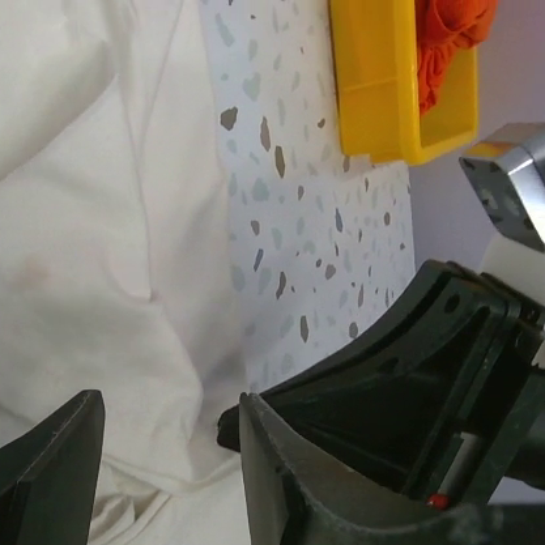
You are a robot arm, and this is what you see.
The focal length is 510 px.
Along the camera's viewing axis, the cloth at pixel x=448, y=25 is 15.0 inches out.
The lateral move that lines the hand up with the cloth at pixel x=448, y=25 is 7.9 inches right.
